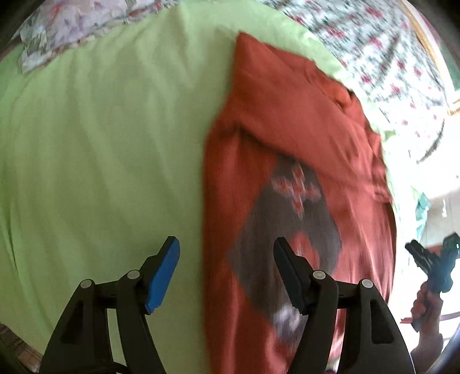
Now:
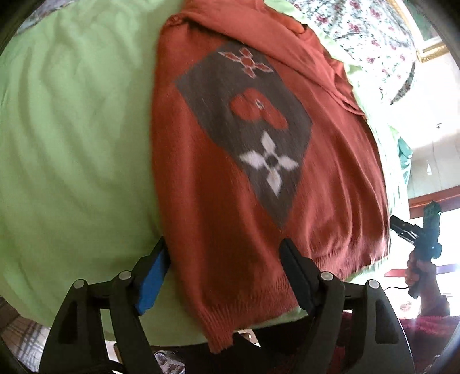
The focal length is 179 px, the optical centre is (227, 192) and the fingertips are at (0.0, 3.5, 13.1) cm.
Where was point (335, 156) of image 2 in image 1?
[354, 274]
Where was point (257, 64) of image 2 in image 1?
[307, 191]
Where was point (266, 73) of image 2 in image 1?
[314, 204]
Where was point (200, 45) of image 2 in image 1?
[252, 174]
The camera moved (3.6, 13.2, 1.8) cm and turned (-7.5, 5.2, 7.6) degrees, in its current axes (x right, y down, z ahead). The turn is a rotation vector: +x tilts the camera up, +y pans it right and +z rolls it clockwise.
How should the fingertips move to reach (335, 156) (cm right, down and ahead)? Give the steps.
Match in image 1: (354, 274)
Lens distortion: too large to triangulate
Estimated depth ≈ 21.7 cm
Right of the camera ≈ 15.5 cm
Down from the camera ≈ -5.1 cm
From the fingertips = (right, down, depth) - fingertips = (15.5, -5.1, 21.7) - (0.0, 3.5, 13.1) = (15.5, -8.6, 8.6) cm
Would the fingertips close on that exact spot? no
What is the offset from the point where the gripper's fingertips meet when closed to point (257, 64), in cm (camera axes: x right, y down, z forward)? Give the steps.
Match in image 1: (307, 191)
Lens distortion: too large to triangulate
Estimated depth ≈ 19.1 cm
Right of the camera ≈ 4.0 cm
Down from the camera ≈ -17.2 cm
From the fingertips = (right, down, depth) - fingertips = (4.0, -17.2, 19.1) - (0.0, 3.5, 13.1) = (4.0, -20.7, 6.0) cm
Would the fingertips close on that exact spot? no
